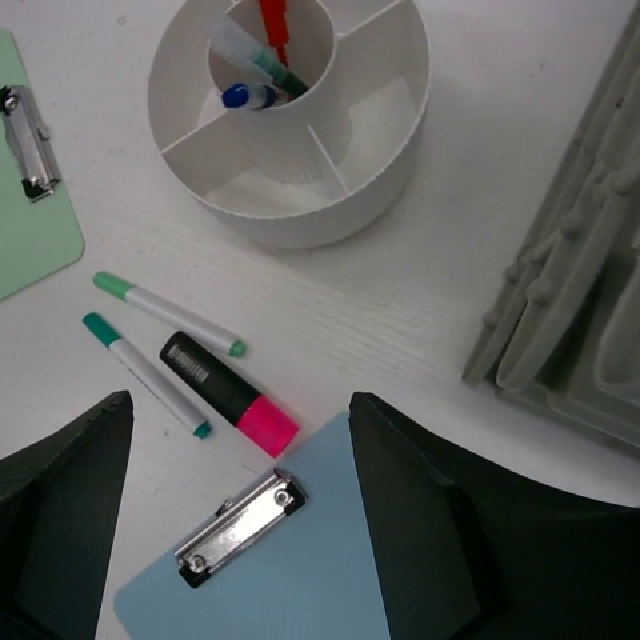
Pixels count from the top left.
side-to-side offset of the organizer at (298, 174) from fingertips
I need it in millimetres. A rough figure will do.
right by 34
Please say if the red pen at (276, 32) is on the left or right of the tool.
right
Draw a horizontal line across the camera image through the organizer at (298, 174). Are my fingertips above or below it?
below
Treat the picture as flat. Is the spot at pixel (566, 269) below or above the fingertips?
above
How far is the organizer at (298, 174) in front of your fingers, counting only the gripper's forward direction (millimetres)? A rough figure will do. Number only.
190
